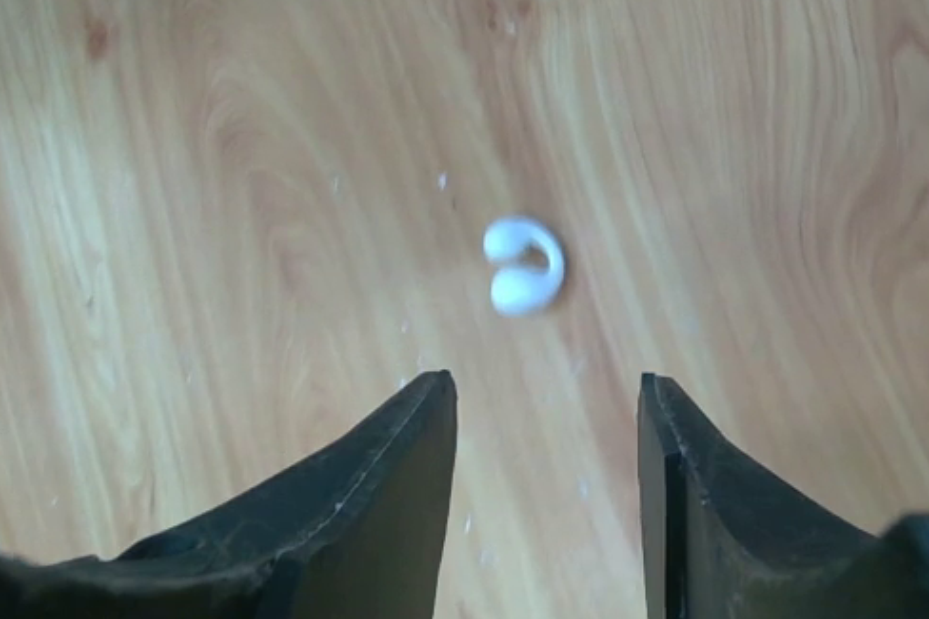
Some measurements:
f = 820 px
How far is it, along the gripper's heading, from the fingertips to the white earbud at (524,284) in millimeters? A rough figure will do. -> approx. 72 millimeters
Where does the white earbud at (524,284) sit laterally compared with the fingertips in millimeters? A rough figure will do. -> left 7 millimeters
